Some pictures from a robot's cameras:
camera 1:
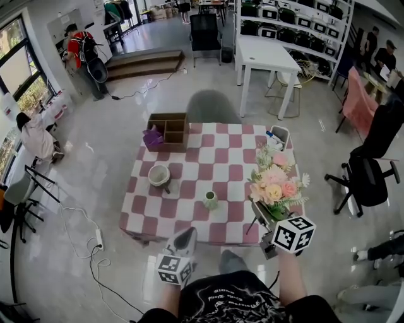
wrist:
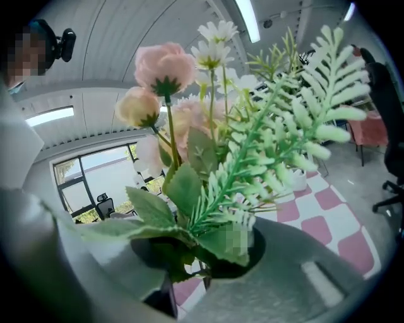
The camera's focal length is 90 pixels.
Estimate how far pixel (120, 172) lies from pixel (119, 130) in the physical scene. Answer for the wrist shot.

1.41 metres

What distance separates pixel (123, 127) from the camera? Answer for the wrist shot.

2.48 metres

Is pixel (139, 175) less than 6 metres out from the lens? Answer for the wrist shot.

yes

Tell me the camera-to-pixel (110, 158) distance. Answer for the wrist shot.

2.53 metres

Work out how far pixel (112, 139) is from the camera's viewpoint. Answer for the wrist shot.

2.36 metres

